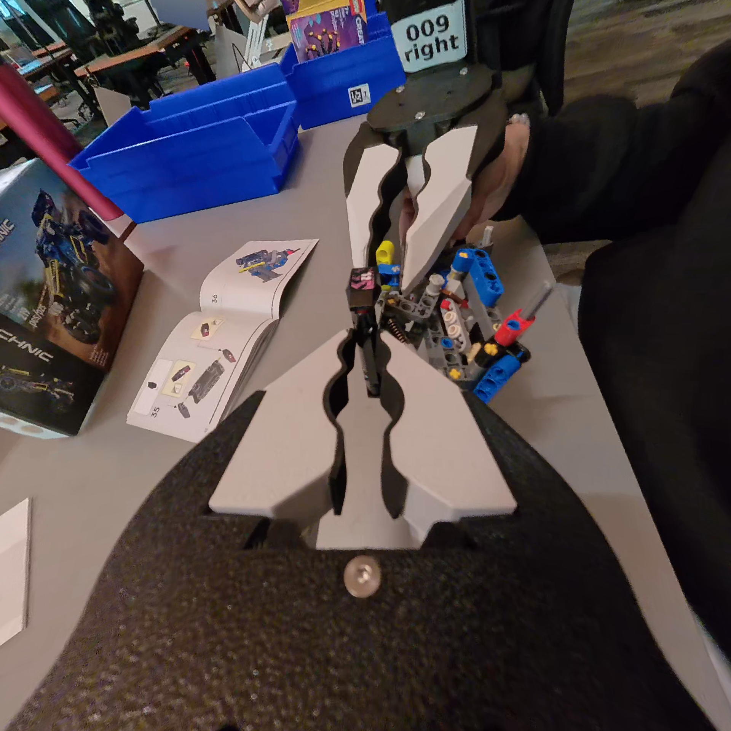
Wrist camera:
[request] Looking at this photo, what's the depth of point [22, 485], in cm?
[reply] 27.3 centimeters
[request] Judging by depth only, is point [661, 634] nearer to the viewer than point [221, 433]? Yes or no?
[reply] no
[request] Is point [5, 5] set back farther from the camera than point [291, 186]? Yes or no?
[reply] yes
